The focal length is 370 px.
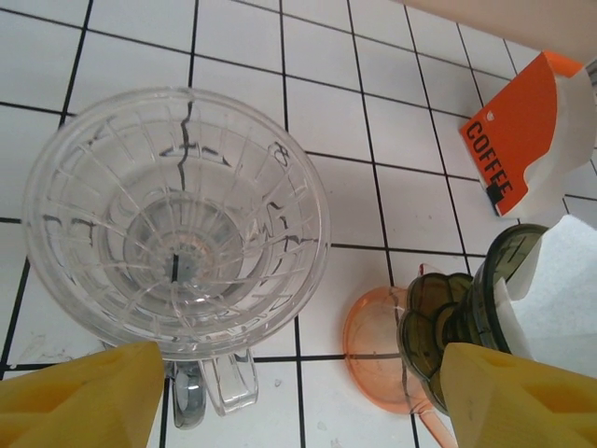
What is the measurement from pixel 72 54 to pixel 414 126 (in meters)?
0.373

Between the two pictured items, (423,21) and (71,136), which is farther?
(423,21)

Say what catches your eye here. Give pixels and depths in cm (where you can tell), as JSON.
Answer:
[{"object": "orange saucer", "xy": [376, 347], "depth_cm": 32.1}, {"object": "dark green dripper", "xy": [464, 319], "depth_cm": 20.4}, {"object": "packet", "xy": [524, 131], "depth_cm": 39.3}, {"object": "empty clear glass dripper", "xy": [177, 219]}]

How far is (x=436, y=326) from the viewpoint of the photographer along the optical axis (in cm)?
24.1

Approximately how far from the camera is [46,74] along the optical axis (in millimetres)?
317

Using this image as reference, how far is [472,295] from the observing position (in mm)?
193

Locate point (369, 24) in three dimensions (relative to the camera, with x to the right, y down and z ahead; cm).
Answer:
(10.1, -27.8, 50.6)

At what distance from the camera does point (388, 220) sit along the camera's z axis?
0.383 meters

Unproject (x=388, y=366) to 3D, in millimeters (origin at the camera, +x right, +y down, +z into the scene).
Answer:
(79, 121, 318)

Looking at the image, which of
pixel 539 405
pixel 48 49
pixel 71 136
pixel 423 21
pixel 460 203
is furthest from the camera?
pixel 423 21

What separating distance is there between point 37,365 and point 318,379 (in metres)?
0.198

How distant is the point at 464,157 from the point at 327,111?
188 millimetres

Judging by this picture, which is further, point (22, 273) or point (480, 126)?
point (480, 126)

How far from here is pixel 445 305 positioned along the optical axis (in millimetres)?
250

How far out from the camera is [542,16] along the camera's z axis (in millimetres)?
596

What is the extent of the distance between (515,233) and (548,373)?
141 mm

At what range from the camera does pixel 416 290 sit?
250mm

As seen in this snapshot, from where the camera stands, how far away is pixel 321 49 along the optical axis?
0.451 m
